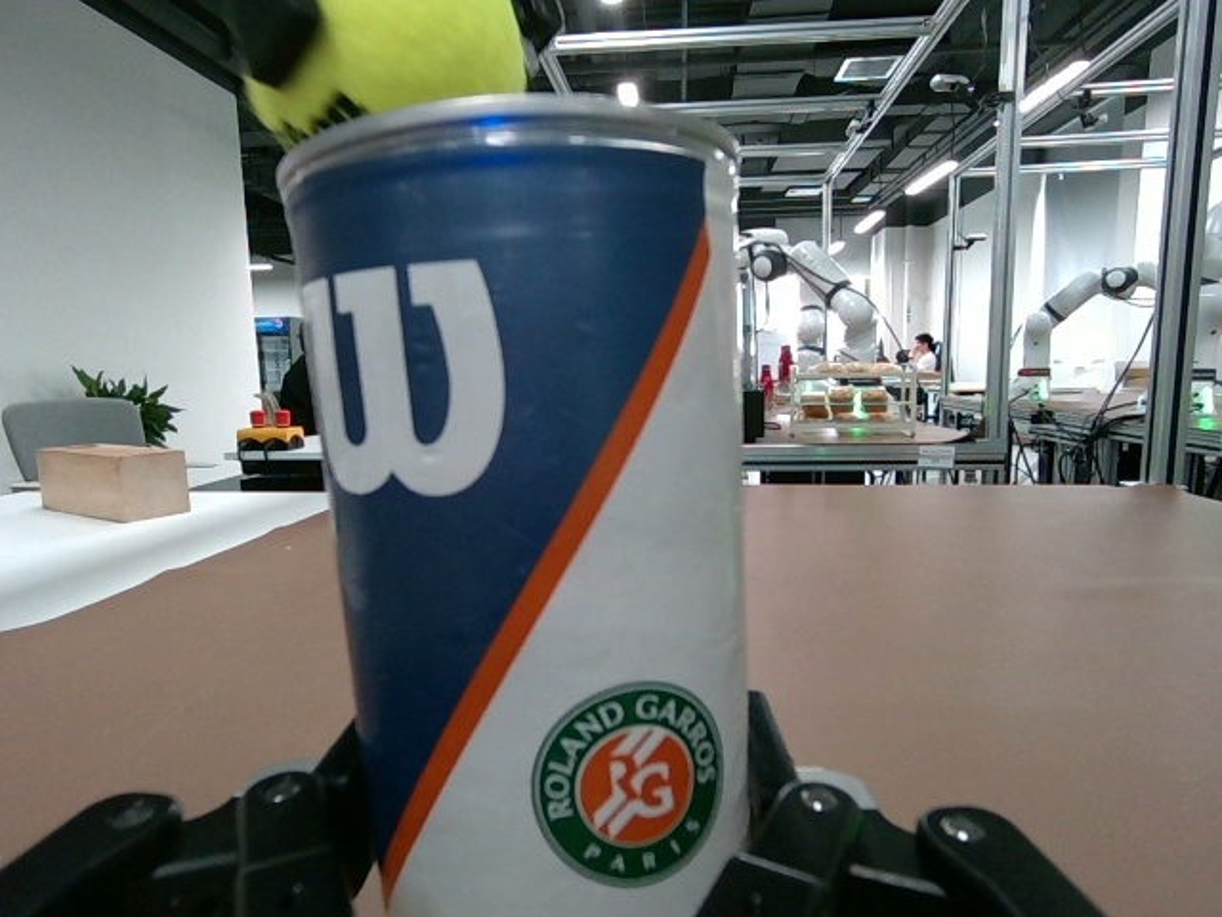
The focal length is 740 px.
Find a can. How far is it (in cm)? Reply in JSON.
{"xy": [516, 258], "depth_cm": 8.2}
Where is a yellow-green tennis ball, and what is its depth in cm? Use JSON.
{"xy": [379, 56], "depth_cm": 10.8}
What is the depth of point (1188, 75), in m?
1.075
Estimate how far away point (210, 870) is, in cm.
10.2
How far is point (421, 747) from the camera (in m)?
0.096
